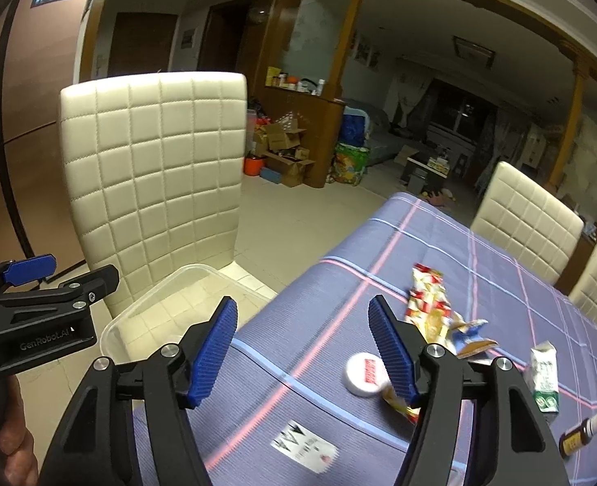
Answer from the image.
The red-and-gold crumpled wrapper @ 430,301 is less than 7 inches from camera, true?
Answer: No.
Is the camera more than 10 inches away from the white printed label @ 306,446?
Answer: No.
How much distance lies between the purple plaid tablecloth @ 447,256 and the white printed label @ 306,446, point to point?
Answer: I'd say 15.0 inches.
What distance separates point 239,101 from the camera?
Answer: Around 18.2 inches.
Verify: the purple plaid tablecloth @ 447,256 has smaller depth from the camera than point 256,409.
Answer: No.
